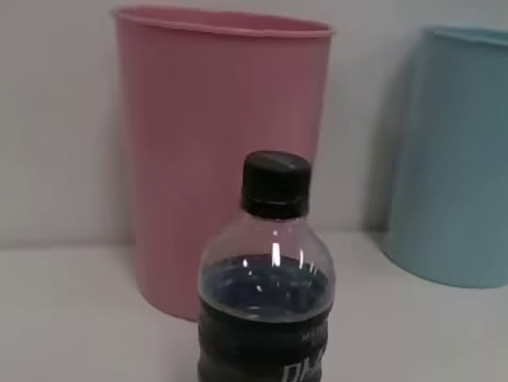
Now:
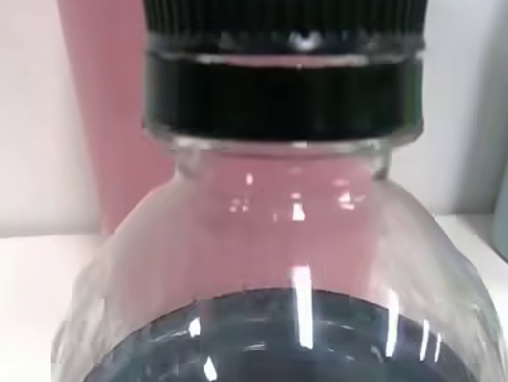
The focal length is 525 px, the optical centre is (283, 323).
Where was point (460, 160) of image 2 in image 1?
[363, 196]
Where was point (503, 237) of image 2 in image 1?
[389, 245]
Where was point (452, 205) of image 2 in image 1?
[359, 225]
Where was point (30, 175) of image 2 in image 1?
[79, 206]
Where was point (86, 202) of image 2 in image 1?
[114, 224]
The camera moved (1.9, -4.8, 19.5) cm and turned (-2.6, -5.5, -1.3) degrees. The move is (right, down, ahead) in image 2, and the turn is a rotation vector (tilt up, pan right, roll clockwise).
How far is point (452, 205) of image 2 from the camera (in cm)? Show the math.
Same point in image 1: (359, 225)
Lens distortion: small
Without the rotation = (359, 225) rotated by (2.6, 5.5, 1.3) degrees = (415, 200)
Shift in x = 415 - 452 = -37 px
Pixels from centre = 415 - 283 = 132 px
Depth = (focal length · move right - pixels from centre · move ahead) / shift = (525 · 1.9 - 132 · 19.5) / (-37) = (997.5 - 2574) / (-37) = -1576.5 / (-37) = 42.6 cm
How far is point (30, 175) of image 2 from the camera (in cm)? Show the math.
Same point in image 1: (79, 206)
Lens distortion: small
Without the rotation = (79, 206) rotated by (2.6, 5.5, 1.3) degrees = (136, 181)
Shift in x = 136 - 30 = 106 px
Pixels from centre = 136 - 283 = -147 px
Depth = (focal length · move right - pixels from centre · move ahead) / shift = (525 · 1.9 - (-147) · 19.5) / 106 = (997.5 - (-2866.5)) / 106 = 3864 / 106 = 36.5 cm
